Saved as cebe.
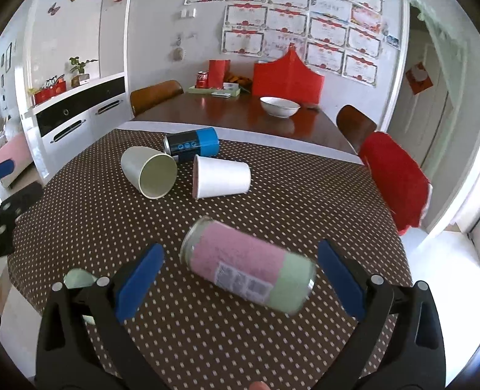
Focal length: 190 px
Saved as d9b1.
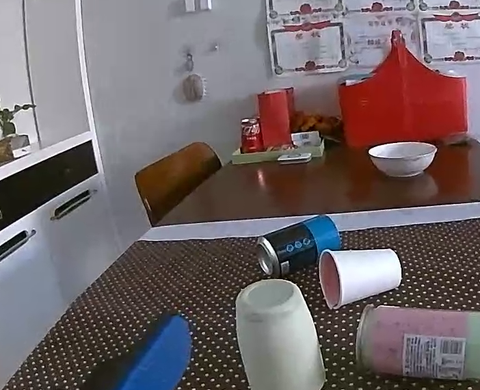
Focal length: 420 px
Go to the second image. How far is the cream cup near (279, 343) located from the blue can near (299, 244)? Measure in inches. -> 10.2 in
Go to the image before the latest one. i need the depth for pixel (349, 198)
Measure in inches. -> 14.4 in
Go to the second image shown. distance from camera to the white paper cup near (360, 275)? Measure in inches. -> 19.1 in
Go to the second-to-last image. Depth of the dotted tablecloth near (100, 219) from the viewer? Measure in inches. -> 10.3 in
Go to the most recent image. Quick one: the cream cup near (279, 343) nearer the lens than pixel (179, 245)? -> Yes
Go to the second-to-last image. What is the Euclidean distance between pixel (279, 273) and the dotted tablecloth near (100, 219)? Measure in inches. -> 11.6 in
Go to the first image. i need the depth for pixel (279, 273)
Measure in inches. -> 6.5 in
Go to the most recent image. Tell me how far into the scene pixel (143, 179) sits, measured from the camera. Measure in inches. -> 45.3 in
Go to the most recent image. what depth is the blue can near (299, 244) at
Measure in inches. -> 23.6 in
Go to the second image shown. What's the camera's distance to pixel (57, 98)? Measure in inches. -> 72.3 in
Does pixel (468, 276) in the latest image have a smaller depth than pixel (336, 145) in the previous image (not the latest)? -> Yes
